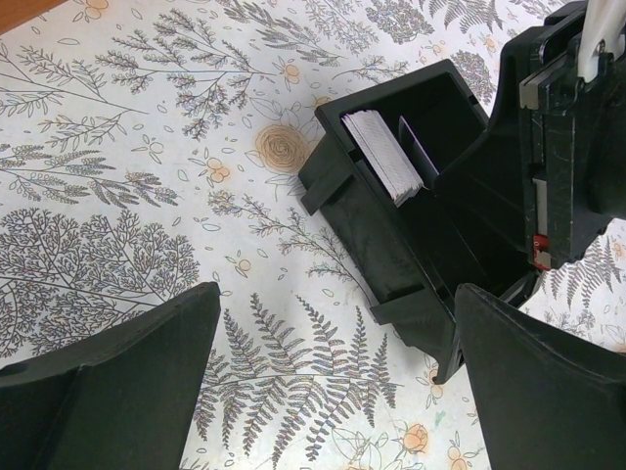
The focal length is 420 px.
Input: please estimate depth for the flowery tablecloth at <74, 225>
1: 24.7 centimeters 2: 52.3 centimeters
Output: 1: 24.7 centimeters
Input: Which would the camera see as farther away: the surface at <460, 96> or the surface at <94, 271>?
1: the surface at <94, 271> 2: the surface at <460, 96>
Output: 2: the surface at <460, 96>
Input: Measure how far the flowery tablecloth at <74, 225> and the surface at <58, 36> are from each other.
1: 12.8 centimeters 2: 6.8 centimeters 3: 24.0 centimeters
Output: 1: 12.8 centimeters
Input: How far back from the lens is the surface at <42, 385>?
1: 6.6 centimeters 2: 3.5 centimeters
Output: 1: 6.6 centimeters
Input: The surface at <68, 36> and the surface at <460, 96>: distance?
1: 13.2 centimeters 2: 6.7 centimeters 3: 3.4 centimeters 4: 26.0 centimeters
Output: 4: 26.0 centimeters
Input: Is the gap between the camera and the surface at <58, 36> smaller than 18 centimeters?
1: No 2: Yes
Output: 1: No
